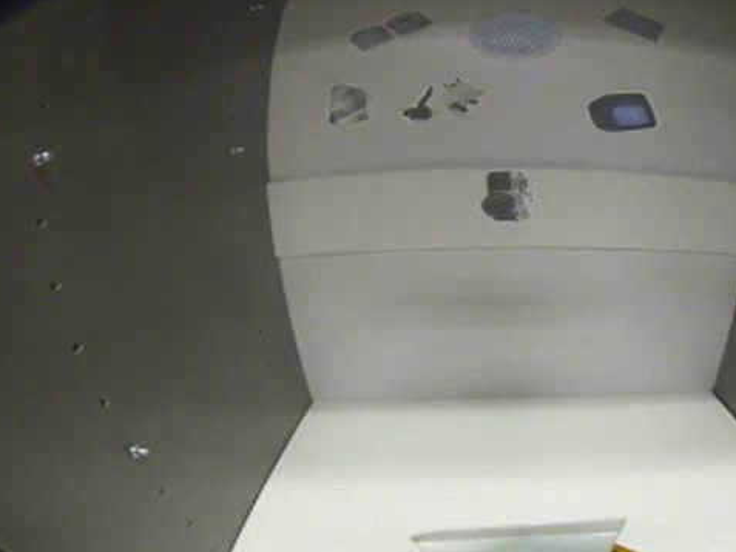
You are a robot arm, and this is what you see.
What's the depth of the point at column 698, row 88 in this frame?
~14.2 centimetres

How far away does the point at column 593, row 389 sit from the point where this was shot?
~18.1 centimetres

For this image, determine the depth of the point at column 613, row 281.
~16.7 centimetres

